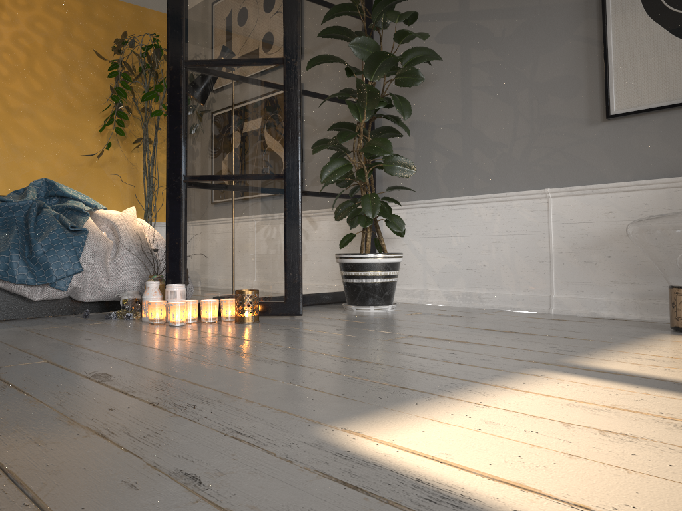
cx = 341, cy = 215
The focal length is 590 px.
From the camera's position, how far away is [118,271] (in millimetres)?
2941

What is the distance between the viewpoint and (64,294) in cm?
280

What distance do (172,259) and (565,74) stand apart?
6.77 feet

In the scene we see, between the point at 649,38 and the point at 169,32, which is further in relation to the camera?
the point at 169,32

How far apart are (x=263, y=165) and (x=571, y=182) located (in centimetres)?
145

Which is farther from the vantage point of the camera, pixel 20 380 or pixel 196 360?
pixel 196 360

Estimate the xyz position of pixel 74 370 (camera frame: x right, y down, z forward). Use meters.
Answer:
(-0.70, 0.41, 1.55)

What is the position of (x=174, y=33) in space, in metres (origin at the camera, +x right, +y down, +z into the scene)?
(-0.80, -0.87, 2.83)

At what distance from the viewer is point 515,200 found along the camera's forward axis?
299 cm

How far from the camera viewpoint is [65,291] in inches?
110

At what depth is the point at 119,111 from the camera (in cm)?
488

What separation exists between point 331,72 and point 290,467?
295cm

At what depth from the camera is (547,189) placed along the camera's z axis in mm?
2836

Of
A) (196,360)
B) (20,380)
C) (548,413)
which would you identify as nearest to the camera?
(548,413)

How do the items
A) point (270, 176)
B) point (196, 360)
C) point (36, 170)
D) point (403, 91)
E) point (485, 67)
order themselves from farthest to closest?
point (36, 170), point (403, 91), point (485, 67), point (270, 176), point (196, 360)

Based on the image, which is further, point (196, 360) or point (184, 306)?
point (184, 306)

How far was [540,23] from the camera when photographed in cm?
293

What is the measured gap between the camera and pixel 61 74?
5026mm

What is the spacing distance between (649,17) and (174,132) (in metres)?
2.18

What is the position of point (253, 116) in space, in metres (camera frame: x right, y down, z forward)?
(-0.42, -0.47, 2.79)

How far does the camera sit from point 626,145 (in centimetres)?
260

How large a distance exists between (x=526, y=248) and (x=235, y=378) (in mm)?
1924

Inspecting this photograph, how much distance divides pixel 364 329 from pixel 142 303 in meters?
1.04
